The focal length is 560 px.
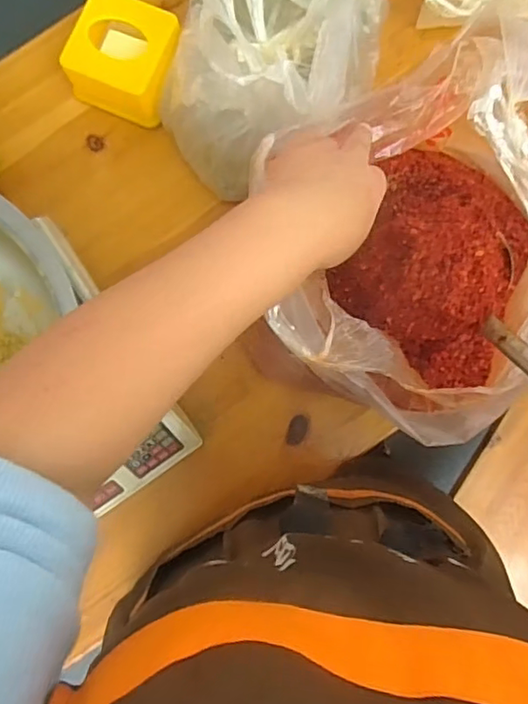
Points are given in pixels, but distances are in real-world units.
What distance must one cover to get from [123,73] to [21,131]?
0.173 meters

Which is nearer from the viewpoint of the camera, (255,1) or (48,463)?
(48,463)

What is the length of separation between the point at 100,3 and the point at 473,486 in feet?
2.991

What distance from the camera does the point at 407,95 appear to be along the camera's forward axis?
1.524 ft

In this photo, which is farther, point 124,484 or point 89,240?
point 89,240

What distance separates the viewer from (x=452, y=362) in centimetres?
55.5

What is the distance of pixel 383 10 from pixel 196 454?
0.578m

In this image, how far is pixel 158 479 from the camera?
0.674 m

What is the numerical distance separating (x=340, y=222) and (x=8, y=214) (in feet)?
0.963

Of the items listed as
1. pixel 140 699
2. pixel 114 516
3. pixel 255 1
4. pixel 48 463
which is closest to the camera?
pixel 140 699

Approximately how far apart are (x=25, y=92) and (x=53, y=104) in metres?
0.041

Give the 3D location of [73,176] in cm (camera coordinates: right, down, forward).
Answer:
(-24.1, -22.3, 71.4)

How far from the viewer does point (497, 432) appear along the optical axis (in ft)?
3.217

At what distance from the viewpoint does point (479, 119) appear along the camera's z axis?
1.264ft

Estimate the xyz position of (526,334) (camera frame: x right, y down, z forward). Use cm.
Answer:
(21.3, -1.4, 45.4)

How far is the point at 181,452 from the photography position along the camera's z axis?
65.4cm

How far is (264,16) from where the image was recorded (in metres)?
0.624

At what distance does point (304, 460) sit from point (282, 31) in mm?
486

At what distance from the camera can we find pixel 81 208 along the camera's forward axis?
70.5cm

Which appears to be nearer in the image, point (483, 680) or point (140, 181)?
point (483, 680)

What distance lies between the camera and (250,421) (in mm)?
688

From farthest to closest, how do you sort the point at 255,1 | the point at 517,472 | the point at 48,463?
the point at 517,472
the point at 255,1
the point at 48,463

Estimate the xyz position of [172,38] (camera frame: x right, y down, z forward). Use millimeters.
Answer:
(-109, -372, 667)
